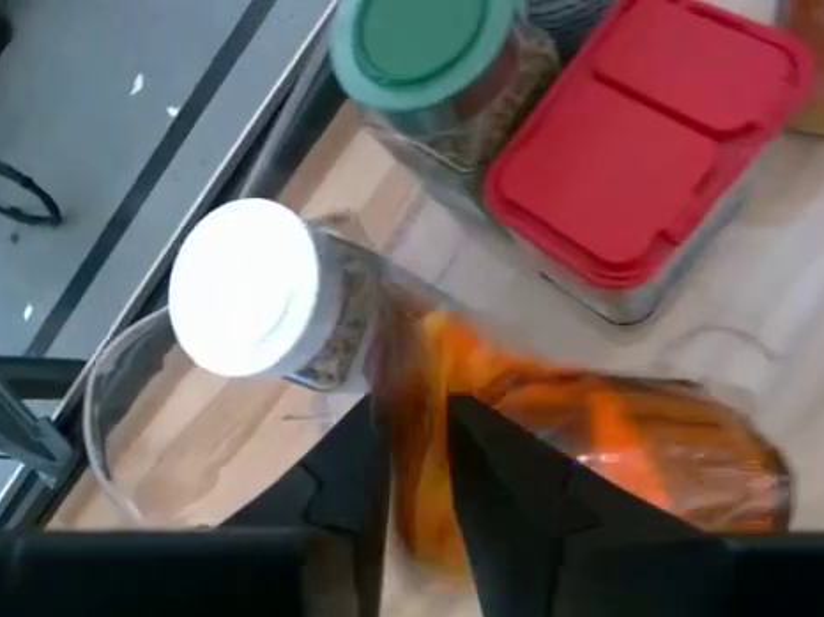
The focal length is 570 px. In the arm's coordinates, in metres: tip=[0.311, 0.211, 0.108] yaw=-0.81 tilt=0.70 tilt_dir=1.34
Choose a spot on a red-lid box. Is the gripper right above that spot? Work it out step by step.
Red-lid box: at (644, 131)
Where the gripper would land: (530, 437)
Offset right in the picture ≈ 0.045 m
Offset up in the picture ≈ 0.066 m
Picture right, in the arm's axes = (cos(yaw), sin(yaw)) = (cos(-0.81), sin(-0.81)) = (0.689, -0.724)
Picture up, in the arm's axes = (-sin(yaw), cos(yaw)) = (0.724, 0.689)
Move = offset right × picture right + offset up × picture up = 0.045 × (0.689, -0.724) + 0.066 × (0.724, 0.689) = (0.079, 0.013) m
Target = tip + move = (0.311, 0.211) + (0.079, 0.013) = (0.390, 0.224) m
Length of the move = √(0.079² + 0.013²) = 0.080 m
Lined up (within 0.02 m)? 0.080 ≥ 0.02, so no
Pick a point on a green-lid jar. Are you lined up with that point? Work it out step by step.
Green-lid jar: at (416, 50)
Where the gripper would land: (530, 437)
Offset right in the picture ≈ 0.001 m
Offset up in the picture ≈ 0.082 m
Picture right, in the arm's axes = (cos(yaw), sin(yaw)) = (cos(-0.81), sin(-0.81)) = (0.689, -0.724)
Picture up, in the arm's axes = (-sin(yaw), cos(yaw)) = (0.724, 0.689)
Move = offset right × picture right + offset up × picture up = 0.001 × (0.689, -0.724) + 0.082 × (0.724, 0.689) = (0.060, 0.056) m
Target = tip + move = (0.311, 0.211) + (0.060, 0.056) = (0.371, 0.267) m
Length of the move = √(0.060² + 0.056²) = 0.082 m
Lined up (within 0.02 m)? 0.082 ≥ 0.02, so no
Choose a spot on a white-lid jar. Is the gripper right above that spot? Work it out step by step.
White-lid jar: at (262, 290)
Where the gripper would land: (530, 437)
Offset right in the picture ≈ -0.040 m
Offset up in the picture ≈ 0.032 m
Picture right, in the arm's axes = (cos(yaw), sin(yaw)) = (cos(-0.81), sin(-0.81)) = (0.689, -0.724)
Picture up, in the arm's axes = (-sin(yaw), cos(yaw)) = (0.724, 0.689)
Move = offset right × picture right + offset up × picture up = -0.040 × (0.689, -0.724) + 0.032 × (0.724, 0.689) = (-0.004, 0.051) m
Target = tip + move = (0.311, 0.211) + (-0.004, 0.051) = (0.307, 0.262) m
Length of the move = √((-0.004)² + 0.051²) = 0.051 m
Lined up (within 0.02 m)? 0.051 ≥ 0.02, so no
